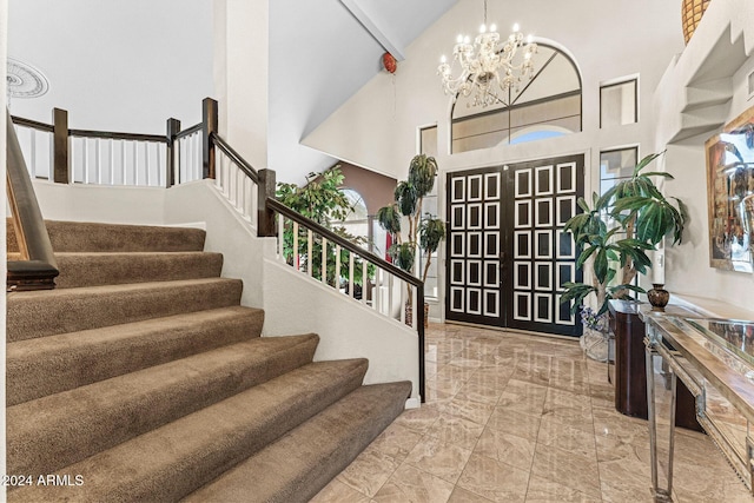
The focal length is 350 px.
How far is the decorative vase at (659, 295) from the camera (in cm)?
215.0
